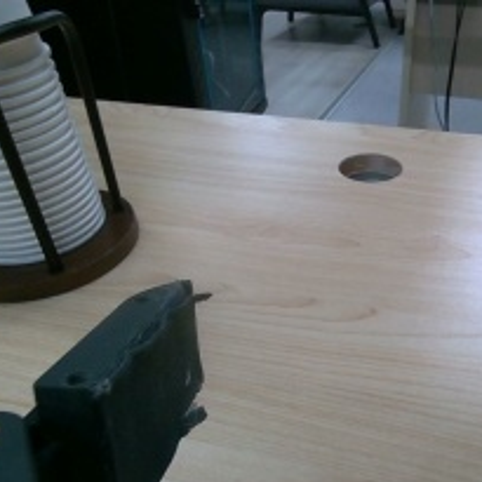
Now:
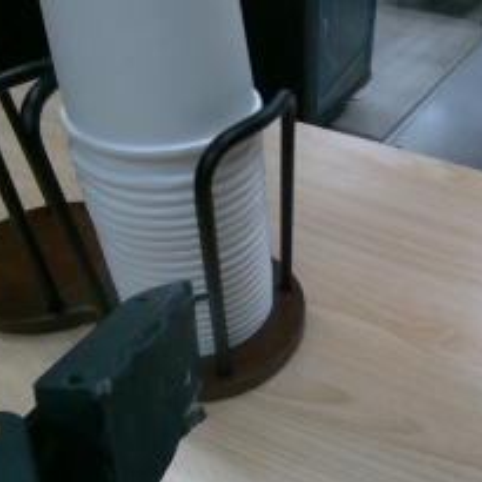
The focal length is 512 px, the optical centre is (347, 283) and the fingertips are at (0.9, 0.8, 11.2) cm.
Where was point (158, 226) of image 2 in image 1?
out of view
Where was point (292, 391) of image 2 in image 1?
[124, 281]
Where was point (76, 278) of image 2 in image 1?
out of view
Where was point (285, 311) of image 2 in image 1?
[118, 226]
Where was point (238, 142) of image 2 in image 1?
[7, 39]
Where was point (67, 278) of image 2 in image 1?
out of view
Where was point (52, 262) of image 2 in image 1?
out of view
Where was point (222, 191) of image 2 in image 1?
[7, 93]
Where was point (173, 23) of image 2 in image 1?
out of view
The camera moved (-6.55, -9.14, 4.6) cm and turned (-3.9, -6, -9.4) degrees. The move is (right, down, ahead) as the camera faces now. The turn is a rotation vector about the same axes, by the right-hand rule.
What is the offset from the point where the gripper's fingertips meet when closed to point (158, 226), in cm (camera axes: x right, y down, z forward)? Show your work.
In image 1: out of view, so can't triangulate
Estimated depth ~ 19.2 cm
Right of the camera = (x - centre x) * depth / focal length = (158 - 347) * 19.2 / 512 = -7.1 cm
Down from the camera = (y - centre y) * depth / focal length = (226 - 283) * 19.2 / 512 = -2.1 cm
From the fingertips = (right, down, depth) - fingertips = (-7.1, -2.1, 19.2) - (0.9, 0.8, 11.2) = (-8.0, -2.9, 8.0) cm
Between the fingers? no
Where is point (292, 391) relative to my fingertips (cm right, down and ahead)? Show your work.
In image 1: (124, 281)
Lens distortion: small
Corrected for the turn = (124, 281) rotated by (3.9, 6, 9.4) degrees = (190, 216)
Disparity in y = 216 - 391 = -175 px
Pixels from centre = 216 - 283 = -67 px
Depth = (focal length * move down - pixels from centre * move ahead) / disparity = (512 * (-9.14) - (-67) * 4.6) / (-175) = (-4679.68 - (-308.2)) / (-175) = -4371.48 / (-175) = 25.0 cm
Right of the camera = (x - centre x) * depth / focal length = (292 - 347) * 25.0 / 512 = -2.7 cm
Down from the camera = (y - centre y) * depth / focal length = (391 - 283) * 25.0 / 512 = 5.3 cm
From the fingertips = (right, down, depth) - fingertips = (-2.7, 5.3, 25.0) - (0.9, 0.8, 11.2) = (-3.6, 4.5, 13.8) cm
Between the fingers? no
